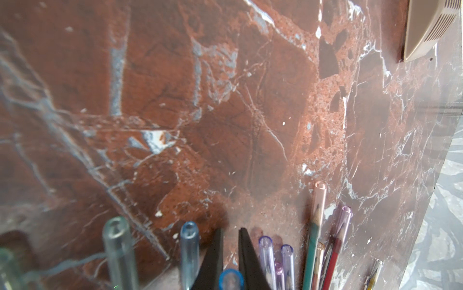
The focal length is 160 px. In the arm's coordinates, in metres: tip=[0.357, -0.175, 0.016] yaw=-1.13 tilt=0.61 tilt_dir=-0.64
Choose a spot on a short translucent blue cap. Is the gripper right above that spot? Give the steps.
Short translucent blue cap: at (231, 279)
Where the gripper would land: (226, 231)
Gap right in the picture ≈ -0.013 m, after correcting for the viewing angle (in raw pixels, the point is right of the landing spot)
Gap up in the picture ≈ 0.002 m
Picture right, in the arm's axes = (cos(yaw), sin(yaw)) = (cos(-1.13), sin(-1.13)) = (0.427, -0.904)
Picture up, in the arm's axes = (-sin(yaw), cos(yaw)) = (0.904, 0.427)
Move = gap right * picture right + gap up * picture up = -0.013 * (0.427, -0.904) + 0.002 * (0.904, 0.427) = (-0.004, 0.013) m
New position = tip + move = (0.357, -0.175) + (-0.004, 0.013) = (0.353, -0.162) m
Length of the move = sqrt((-0.004)^2 + 0.013^2) = 0.014 m
Lined up (within 0.02 m)? 0.014 < 0.02, so yes
